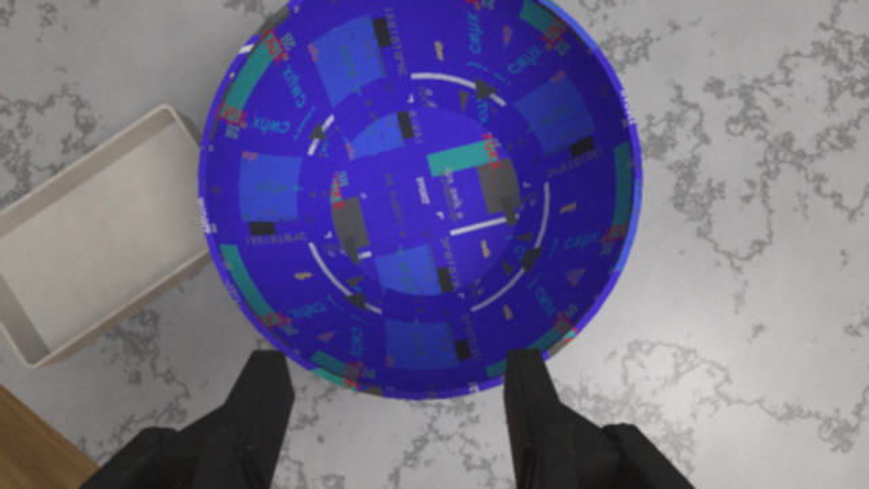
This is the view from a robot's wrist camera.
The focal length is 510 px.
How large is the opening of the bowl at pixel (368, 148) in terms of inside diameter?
15.2 cm
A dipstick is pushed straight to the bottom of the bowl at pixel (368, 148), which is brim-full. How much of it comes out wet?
6.6 cm
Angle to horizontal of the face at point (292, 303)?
69 deg
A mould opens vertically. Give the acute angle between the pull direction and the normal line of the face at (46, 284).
0 deg
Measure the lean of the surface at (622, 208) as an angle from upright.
8 deg
